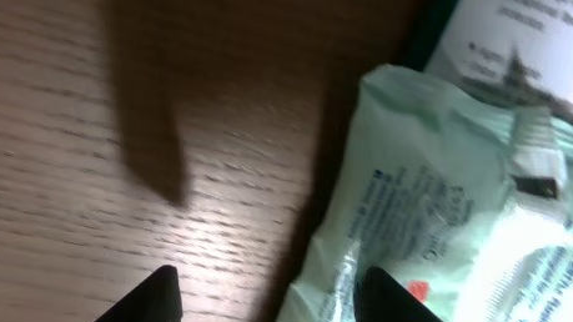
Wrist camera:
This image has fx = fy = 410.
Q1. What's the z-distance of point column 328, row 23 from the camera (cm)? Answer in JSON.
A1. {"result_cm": 9.7}

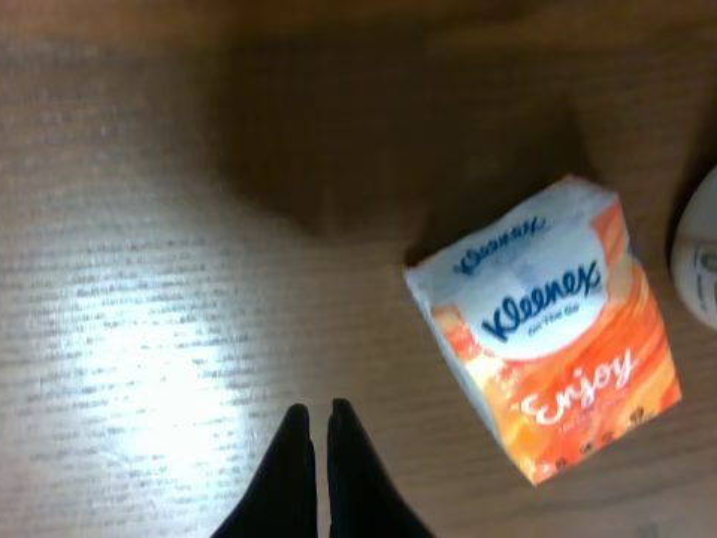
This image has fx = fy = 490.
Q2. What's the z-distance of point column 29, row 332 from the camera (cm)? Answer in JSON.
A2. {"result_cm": 12.3}

